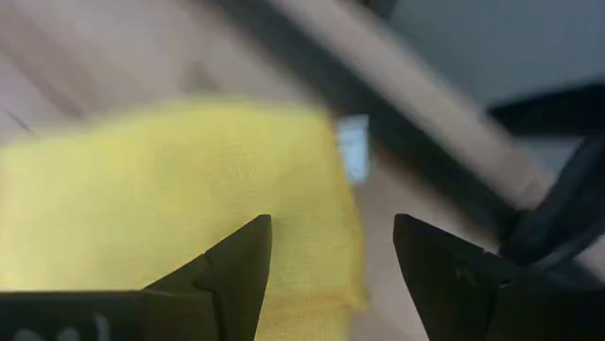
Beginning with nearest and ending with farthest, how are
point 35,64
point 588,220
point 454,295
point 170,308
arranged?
point 170,308
point 454,295
point 588,220
point 35,64

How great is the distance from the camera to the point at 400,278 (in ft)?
0.579

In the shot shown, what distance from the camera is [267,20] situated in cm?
16.6

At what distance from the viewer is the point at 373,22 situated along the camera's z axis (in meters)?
0.176

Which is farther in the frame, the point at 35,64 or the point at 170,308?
the point at 35,64

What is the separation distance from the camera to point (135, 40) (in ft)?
0.581

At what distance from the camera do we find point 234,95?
0.176 meters

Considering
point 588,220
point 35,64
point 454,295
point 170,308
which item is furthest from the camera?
point 35,64

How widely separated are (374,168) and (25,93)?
21.3 centimetres

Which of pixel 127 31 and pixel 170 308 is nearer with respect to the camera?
pixel 170 308

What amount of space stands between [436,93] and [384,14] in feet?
0.184

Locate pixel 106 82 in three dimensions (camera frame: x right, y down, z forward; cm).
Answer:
(-11.7, -5.3, 18.0)

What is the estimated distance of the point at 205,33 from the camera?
0.174 meters

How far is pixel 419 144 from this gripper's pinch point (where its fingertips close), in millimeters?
83

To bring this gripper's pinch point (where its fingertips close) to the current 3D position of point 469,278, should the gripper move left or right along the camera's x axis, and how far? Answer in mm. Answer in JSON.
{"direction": "right", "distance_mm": 26}

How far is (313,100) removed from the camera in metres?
0.173

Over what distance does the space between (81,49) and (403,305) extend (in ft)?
0.791

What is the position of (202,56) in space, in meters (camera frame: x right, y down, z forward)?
(-0.058, -0.066, 0.175)

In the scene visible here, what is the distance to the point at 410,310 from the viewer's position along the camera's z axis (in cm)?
17.7

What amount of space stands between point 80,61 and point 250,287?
18.3 cm

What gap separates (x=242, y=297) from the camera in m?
0.072

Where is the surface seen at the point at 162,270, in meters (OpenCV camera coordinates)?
(-0.054, 0.038, 0.118)

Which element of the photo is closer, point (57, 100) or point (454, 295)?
point (454, 295)

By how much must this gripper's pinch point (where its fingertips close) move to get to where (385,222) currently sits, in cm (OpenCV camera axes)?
(3.6, 1.0, 6.5)

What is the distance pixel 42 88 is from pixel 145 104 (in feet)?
0.215

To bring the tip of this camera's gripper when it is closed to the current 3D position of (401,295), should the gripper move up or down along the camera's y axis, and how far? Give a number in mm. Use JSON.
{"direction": "down", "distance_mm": 53}
